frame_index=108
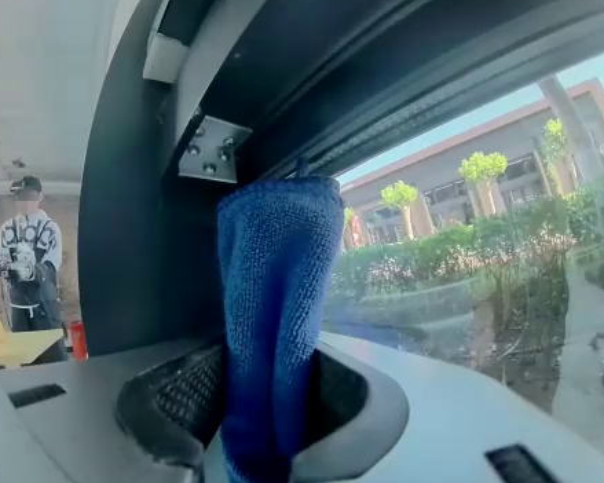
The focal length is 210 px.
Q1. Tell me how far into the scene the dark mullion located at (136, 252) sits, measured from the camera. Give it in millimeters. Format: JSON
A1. {"estimate_mm": 99}

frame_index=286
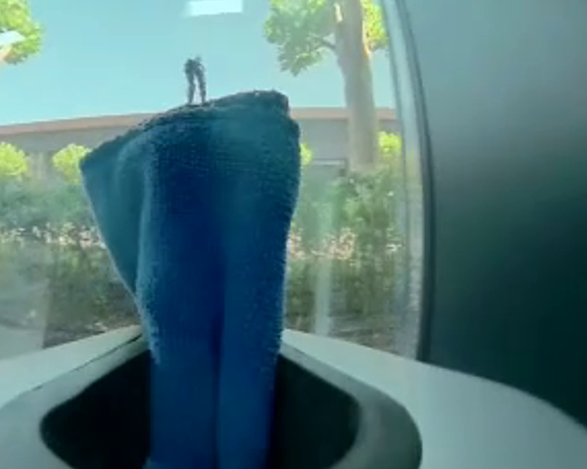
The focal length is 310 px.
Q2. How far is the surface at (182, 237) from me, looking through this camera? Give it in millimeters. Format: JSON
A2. {"estimate_mm": 80}

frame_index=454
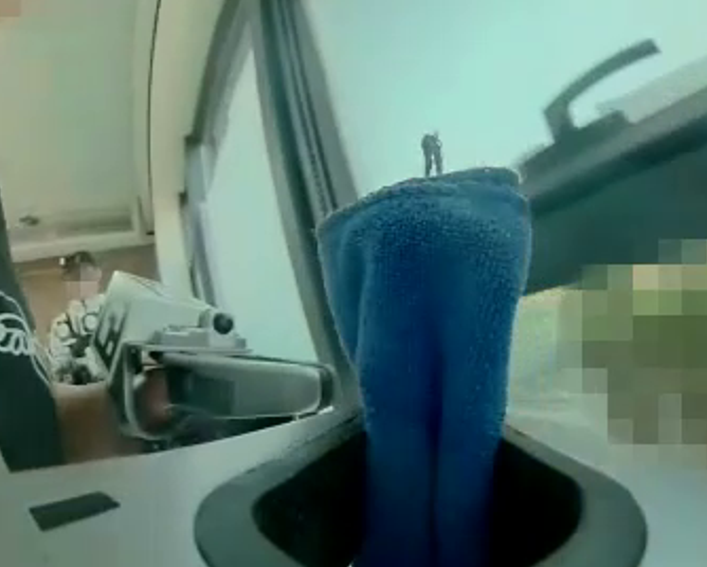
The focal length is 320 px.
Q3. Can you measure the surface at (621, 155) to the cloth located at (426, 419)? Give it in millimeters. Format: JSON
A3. {"estimate_mm": 267}

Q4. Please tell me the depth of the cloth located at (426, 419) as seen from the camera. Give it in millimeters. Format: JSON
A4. {"estimate_mm": 77}

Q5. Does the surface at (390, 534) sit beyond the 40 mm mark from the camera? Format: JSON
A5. {"estimate": true}

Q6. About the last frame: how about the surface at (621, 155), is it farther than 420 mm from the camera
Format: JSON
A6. {"estimate": false}

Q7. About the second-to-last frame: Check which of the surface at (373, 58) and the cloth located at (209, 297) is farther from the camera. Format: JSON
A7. {"estimate": "surface at (373, 58)"}

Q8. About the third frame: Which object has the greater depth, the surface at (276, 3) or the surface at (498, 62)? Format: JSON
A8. {"estimate": "surface at (276, 3)"}

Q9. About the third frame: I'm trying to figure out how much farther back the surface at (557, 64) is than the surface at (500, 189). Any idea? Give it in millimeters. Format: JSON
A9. {"estimate_mm": 168}

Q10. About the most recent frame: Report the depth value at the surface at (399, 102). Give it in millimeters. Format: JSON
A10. {"estimate_mm": 467}

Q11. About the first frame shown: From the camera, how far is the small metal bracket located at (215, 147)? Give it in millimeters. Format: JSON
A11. {"estimate_mm": 135}

